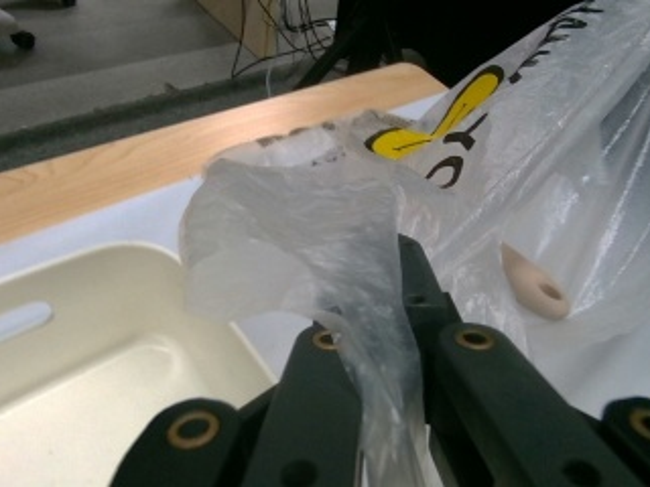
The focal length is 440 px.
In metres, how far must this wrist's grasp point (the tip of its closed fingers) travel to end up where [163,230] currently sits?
0.27

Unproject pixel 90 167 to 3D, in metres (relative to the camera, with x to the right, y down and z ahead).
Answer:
(-0.213, -0.069, 0.402)

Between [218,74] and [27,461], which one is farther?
[218,74]

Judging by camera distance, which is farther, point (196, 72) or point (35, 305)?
point (196, 72)

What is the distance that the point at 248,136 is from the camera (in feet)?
1.53

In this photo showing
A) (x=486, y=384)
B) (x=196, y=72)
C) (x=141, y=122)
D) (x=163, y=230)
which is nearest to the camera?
(x=486, y=384)

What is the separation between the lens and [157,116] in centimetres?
134.6

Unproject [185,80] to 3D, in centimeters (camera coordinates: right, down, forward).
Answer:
(-46.7, -54.9, 148.4)

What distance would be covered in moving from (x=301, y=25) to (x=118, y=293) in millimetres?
1694

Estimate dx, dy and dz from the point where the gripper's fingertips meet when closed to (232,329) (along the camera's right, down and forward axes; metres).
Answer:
(-0.055, 0.033, 0.095)

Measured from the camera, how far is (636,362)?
34.5 centimetres

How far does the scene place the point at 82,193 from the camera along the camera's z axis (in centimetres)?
38.1

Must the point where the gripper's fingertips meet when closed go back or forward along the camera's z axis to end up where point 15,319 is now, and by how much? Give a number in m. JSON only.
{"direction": "forward", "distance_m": 0.119}

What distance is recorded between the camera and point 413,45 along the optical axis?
135.0 centimetres

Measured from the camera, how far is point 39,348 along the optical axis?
24.2cm

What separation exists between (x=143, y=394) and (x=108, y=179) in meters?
0.21

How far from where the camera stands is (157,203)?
36.4 centimetres

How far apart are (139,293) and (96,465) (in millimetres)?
96

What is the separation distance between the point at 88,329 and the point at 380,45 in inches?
55.26

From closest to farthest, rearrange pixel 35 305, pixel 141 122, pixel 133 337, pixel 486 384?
pixel 486 384, pixel 35 305, pixel 133 337, pixel 141 122

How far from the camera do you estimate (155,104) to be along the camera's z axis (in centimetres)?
137.9

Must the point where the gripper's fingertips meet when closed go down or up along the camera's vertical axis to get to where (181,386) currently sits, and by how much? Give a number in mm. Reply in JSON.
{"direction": "down", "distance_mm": 81}

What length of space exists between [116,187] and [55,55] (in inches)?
54.15

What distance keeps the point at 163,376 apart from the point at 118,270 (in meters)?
0.08

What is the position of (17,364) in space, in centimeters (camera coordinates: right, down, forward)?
(-16.7, 6.6, 24.0)

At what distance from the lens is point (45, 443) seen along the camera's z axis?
0.24 meters

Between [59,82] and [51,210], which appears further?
[59,82]
